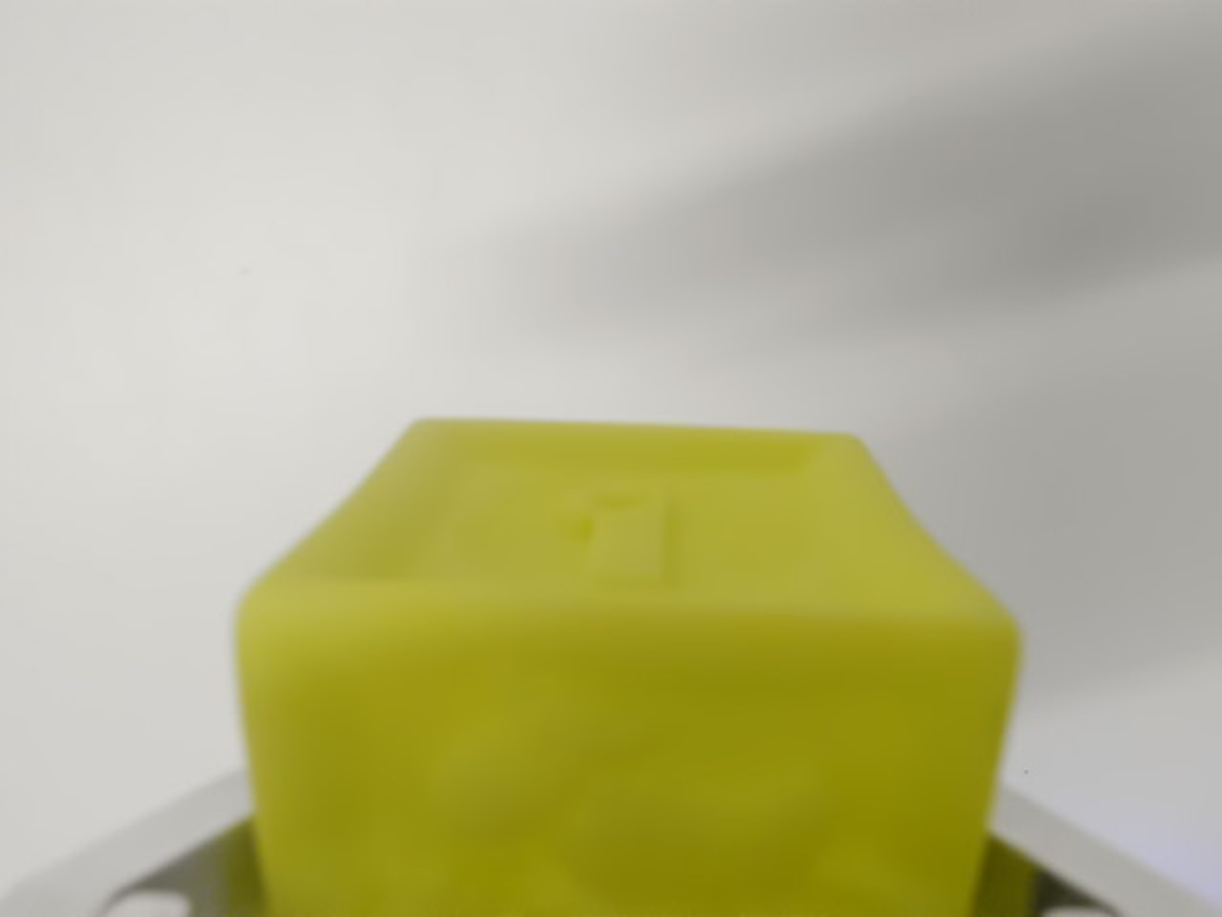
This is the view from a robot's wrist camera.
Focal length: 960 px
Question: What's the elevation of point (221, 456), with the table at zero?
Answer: 0.0 inches

